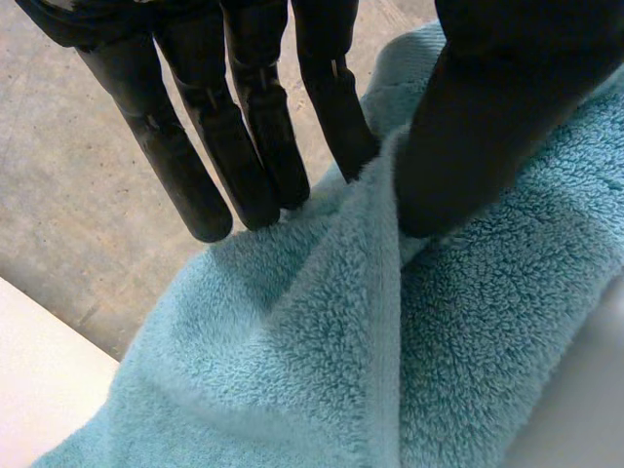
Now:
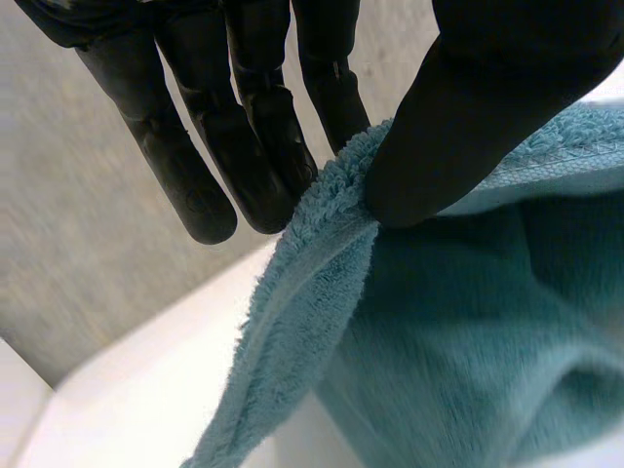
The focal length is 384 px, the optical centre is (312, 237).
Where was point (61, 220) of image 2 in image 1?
[126, 211]
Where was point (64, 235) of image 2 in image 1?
[133, 226]
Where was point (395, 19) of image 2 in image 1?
out of view
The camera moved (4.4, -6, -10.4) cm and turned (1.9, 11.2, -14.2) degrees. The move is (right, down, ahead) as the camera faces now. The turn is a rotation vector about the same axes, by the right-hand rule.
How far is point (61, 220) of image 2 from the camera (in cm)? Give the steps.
Same point in image 1: (126, 211)
Lens distortion: small
Without the rotation = (126, 211) rotated by (-1.9, -11.2, 14.2) degrees = (37, 161)
Shift in y = 161 − 220 = -59 px
Pixels from centre = 161 − 237 = -76 px
Depth = (focal length × move down − pixels from centre × move ahead) / shift = (384 × (-6) − (-76) × (-10.4)) / (-59) = (-2304 − 790.4) / (-59) = -3094.4 / (-59) = 52.4 cm
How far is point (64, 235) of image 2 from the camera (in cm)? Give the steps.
Same point in image 1: (133, 226)
Lens distortion: small
Without the rotation = (133, 226) rotated by (-1.9, -11.2, 14.2) degrees = (40, 179)
Shift in y = 179 − 235 = -56 px
Pixels from centre = 179 − 237 = -58 px
Depth = (focal length × move down − pixels from centre × move ahead) / shift = (384 × (-6) − (-58) × (-10.4)) / (-56) = (-2304 − 603.2) / (-56) = -2907.2 / (-56) = 51.9 cm
